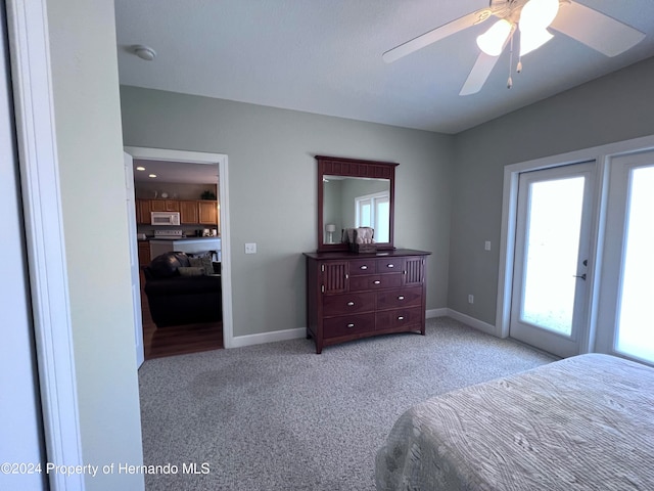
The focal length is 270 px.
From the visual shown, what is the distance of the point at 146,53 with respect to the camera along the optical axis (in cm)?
204

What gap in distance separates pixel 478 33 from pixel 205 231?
7.97 meters

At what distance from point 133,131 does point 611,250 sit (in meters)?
4.58

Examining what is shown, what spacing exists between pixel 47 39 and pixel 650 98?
3.57 metres

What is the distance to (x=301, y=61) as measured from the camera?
2166 millimetres

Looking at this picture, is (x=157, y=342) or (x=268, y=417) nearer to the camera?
(x=268, y=417)

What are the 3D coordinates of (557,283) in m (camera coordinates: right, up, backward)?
(2.44, -0.41, -2.84)

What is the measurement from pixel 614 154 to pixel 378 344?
282 cm

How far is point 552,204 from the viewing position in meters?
2.85

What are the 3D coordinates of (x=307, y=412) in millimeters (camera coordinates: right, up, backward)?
(-148, -1245, -1994)

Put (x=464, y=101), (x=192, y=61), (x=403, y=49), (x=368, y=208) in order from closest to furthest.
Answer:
(x=403, y=49), (x=192, y=61), (x=464, y=101), (x=368, y=208)

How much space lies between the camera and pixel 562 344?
278cm

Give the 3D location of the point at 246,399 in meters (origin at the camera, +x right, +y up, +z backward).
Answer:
(-0.64, -1.23, -2.14)

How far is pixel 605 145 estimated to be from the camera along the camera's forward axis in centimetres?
233

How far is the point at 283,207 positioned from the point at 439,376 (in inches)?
93.5

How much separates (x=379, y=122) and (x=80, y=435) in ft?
12.2

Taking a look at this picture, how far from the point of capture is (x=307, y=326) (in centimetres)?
332

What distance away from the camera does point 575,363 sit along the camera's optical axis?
1.44 metres

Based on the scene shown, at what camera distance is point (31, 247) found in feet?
2.16

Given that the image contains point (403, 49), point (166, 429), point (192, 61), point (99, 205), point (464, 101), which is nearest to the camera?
point (99, 205)

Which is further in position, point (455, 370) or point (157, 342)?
point (157, 342)

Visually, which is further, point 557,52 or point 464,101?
point 464,101

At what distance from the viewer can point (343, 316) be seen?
2969mm
